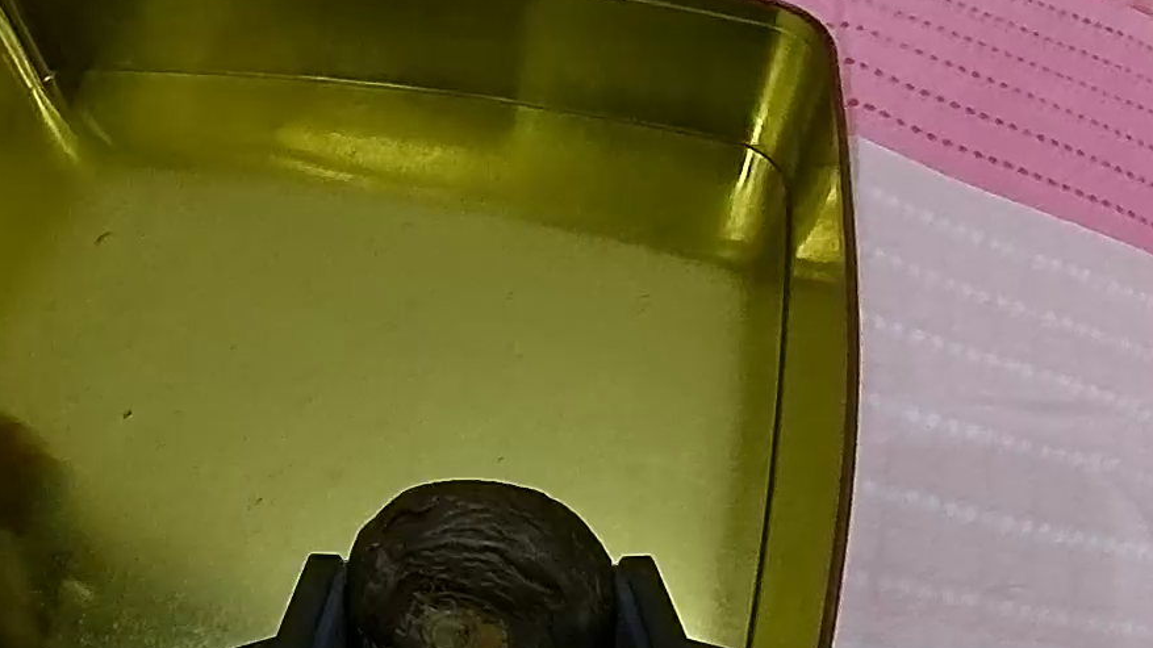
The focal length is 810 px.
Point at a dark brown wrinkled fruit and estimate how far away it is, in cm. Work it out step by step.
Location: (477, 596)
Edges: (347, 614), (613, 614)
Apparent size = 613 - 347 = 266 px
Real size ~ 3.6 cm
Depth = focal length * real size / apparent size = 810 * 3.6 / 266 = 11.0 cm
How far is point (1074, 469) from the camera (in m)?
0.150
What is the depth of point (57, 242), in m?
0.197
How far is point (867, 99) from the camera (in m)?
0.206
